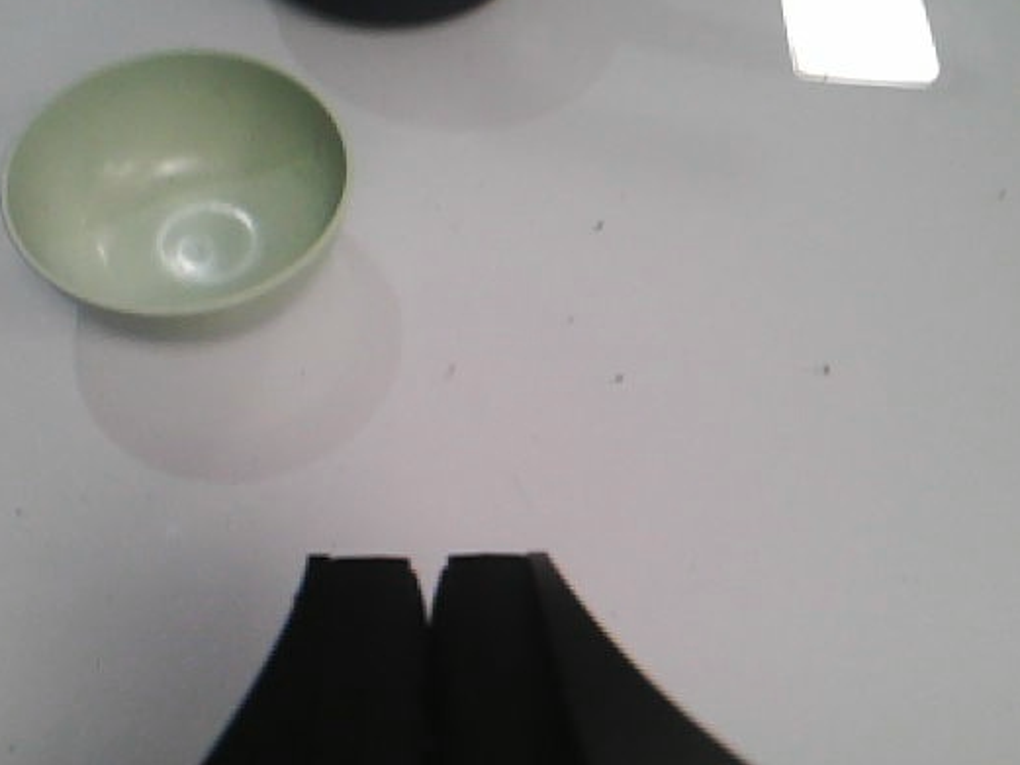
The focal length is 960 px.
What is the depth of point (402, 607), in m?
0.100
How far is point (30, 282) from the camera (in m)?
0.417
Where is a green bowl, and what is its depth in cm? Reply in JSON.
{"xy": [175, 186], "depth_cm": 44.5}
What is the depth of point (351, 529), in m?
0.369
